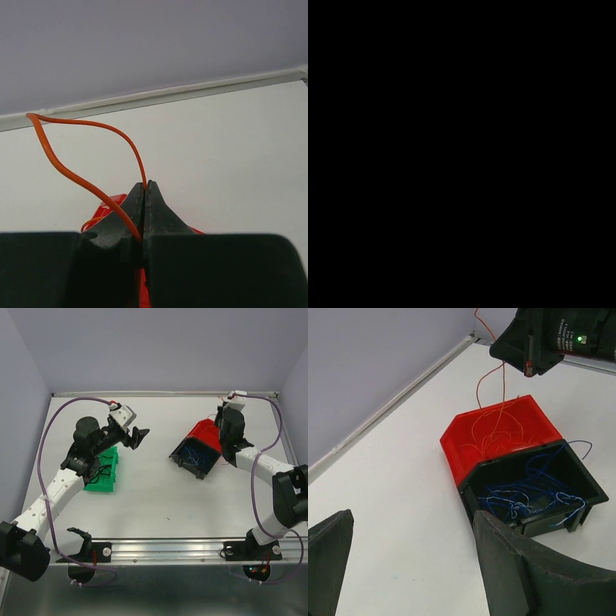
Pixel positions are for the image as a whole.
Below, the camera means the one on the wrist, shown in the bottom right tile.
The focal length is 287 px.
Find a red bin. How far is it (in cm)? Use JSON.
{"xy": [459, 455], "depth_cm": 52.5}
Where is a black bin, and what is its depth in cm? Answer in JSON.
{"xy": [587, 487], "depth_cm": 40.5}
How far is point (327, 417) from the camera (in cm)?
60.8
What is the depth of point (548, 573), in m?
0.067
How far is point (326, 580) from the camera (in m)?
0.109
